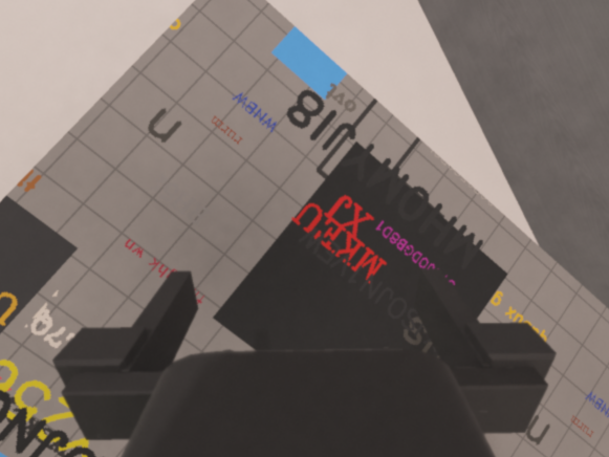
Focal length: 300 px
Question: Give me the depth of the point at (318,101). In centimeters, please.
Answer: 22.2 cm

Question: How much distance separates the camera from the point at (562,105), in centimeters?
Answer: 43.6 cm

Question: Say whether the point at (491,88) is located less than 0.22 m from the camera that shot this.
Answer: no

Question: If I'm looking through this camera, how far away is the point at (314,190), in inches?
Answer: 8.6 in

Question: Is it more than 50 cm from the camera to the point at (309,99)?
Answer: no

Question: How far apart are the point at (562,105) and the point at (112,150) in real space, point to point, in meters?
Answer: 0.567 m

